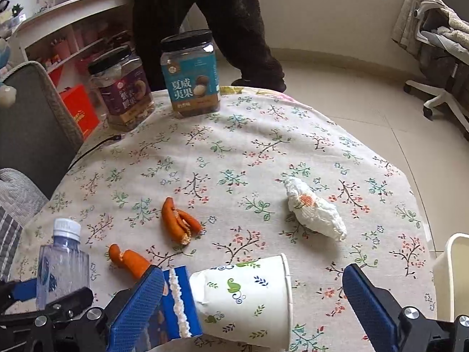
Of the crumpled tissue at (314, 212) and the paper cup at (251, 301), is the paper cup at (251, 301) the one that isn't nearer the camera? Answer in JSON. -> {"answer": "no"}
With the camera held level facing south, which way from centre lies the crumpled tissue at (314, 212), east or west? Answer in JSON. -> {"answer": "west"}
